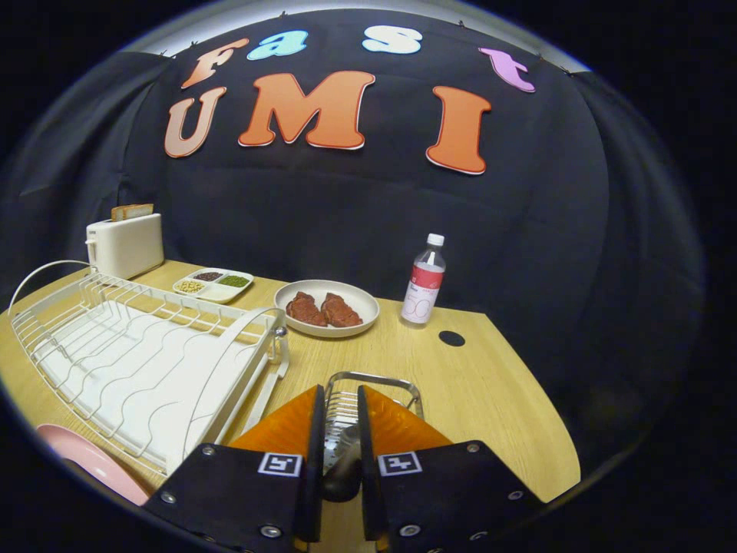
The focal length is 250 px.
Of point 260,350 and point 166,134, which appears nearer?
point 260,350

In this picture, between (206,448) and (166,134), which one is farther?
(166,134)

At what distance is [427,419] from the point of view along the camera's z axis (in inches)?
8.92

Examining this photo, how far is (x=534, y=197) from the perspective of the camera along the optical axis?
517 mm

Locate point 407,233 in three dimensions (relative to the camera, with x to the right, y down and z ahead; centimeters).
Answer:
(9.2, -11.4, 57.8)

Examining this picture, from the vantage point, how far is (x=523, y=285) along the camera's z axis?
23.70 inches

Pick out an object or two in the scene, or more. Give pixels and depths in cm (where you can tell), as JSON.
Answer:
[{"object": "wire basket", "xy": [378, 384]}, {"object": "spoon", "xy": [339, 461]}, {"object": "wooden table", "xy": [493, 384], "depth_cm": 30.1}, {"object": "dish rack", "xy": [147, 369], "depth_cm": 18.2}, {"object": "pink plate", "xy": [94, 461]}, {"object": "bottle", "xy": [424, 280], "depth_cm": 42.8}]

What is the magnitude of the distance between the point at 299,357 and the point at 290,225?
404 mm

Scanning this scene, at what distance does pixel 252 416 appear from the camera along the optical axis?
0.600 ft

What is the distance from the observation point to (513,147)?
47.6cm

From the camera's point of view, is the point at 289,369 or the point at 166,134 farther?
the point at 166,134

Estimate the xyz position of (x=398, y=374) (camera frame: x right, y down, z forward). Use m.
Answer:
(0.041, 0.145, 0.304)

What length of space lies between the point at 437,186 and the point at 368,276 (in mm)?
301

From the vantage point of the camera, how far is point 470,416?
235 mm

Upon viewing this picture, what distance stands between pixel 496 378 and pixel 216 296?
0.497m

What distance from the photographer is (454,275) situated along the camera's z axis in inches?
23.95

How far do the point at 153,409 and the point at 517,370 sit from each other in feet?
1.632

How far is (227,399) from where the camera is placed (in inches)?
5.45
